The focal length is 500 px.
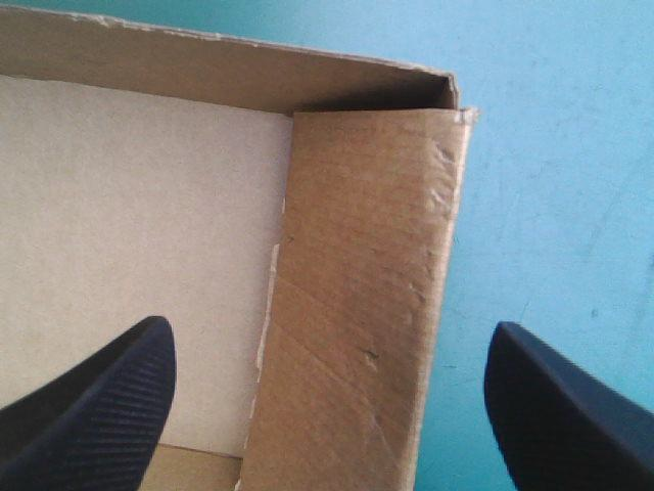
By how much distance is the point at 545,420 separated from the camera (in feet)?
0.31

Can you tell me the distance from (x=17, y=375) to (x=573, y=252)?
0.949 feet

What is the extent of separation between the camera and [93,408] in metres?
0.08

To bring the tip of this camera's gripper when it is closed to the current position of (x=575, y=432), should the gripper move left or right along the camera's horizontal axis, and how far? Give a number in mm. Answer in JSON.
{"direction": "right", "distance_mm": 39}

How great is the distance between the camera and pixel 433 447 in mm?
255

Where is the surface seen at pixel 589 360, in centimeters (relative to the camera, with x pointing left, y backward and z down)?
(-12.8, -24.7, 6.7)

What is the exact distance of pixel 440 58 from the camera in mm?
240

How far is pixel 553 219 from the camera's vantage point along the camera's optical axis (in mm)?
243

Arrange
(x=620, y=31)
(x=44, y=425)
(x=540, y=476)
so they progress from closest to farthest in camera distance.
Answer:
1. (x=44, y=425)
2. (x=540, y=476)
3. (x=620, y=31)

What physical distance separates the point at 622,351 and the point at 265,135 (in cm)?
20.2

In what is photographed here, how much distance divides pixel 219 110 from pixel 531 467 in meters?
0.20

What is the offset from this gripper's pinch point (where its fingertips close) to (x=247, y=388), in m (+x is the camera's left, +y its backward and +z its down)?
(0.041, -0.137, 0.053)

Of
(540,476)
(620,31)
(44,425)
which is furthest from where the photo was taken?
(620,31)

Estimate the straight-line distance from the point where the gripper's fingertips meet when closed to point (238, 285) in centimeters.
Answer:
14.1

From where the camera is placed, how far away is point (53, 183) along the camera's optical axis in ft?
0.84

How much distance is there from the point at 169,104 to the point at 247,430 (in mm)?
168

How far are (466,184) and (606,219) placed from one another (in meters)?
0.07

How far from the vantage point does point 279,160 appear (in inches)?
9.80

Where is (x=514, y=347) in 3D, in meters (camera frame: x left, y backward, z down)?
(-0.039, -0.105, 0.026)

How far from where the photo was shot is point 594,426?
0.08m

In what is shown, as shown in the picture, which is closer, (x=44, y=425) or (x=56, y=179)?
(x=44, y=425)

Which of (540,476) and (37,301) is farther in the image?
(37,301)

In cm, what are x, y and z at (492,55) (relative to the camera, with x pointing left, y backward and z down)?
(-7.8, -23.8, -7.8)

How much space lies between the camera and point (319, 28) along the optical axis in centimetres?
24.2

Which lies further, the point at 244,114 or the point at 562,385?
the point at 244,114

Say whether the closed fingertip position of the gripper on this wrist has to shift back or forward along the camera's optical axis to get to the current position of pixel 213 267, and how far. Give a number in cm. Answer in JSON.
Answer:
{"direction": "forward", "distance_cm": 13.4}
